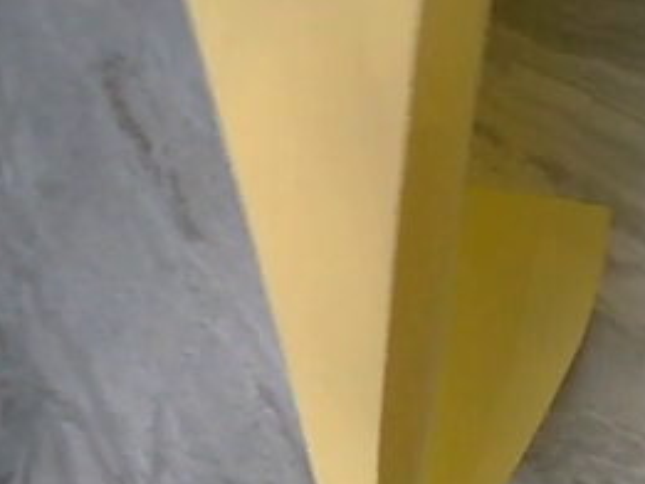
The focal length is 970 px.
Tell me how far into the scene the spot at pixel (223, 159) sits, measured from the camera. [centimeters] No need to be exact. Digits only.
30
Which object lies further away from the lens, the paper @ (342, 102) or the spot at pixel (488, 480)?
spot at pixel (488, 480)
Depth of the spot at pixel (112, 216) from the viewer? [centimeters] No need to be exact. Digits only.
37
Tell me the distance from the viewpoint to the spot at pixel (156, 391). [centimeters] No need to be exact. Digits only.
33
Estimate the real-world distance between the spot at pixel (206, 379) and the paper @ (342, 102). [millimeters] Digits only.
175
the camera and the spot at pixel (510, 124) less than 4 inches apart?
no
